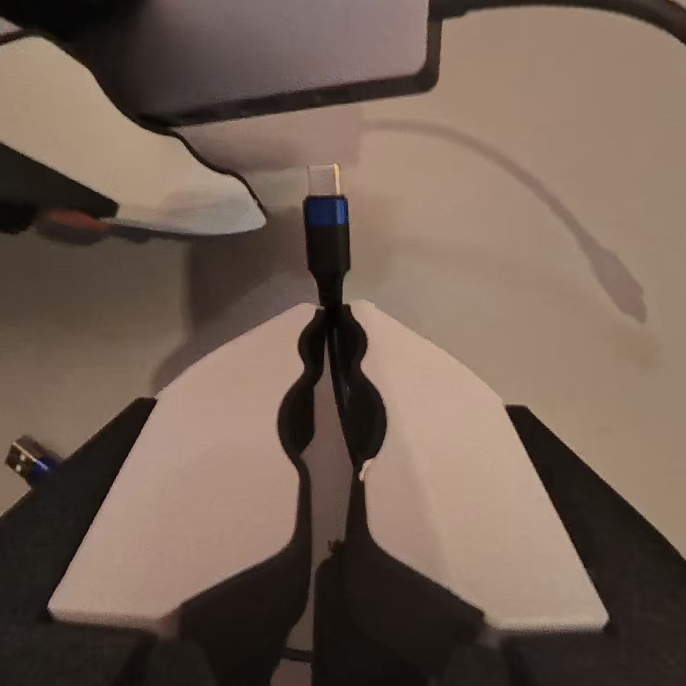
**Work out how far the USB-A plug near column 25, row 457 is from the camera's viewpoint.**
I'd say 9 inches.

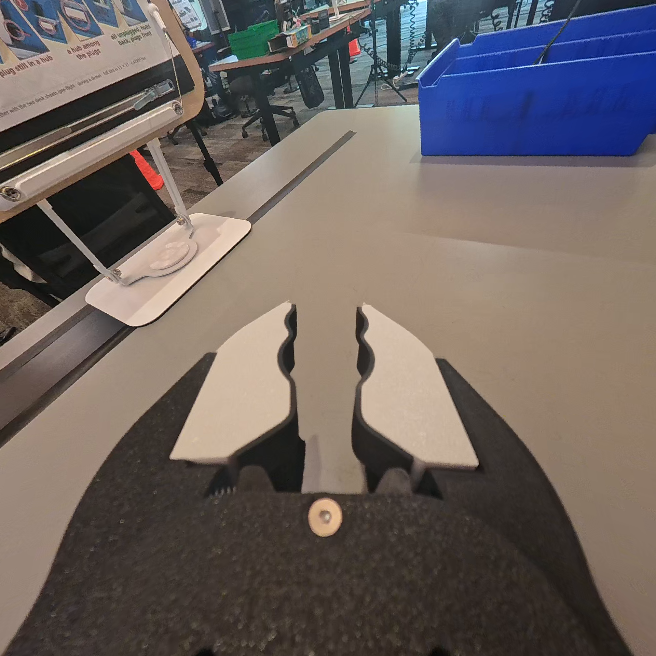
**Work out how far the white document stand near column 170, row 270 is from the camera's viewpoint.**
I'd say 15 inches.

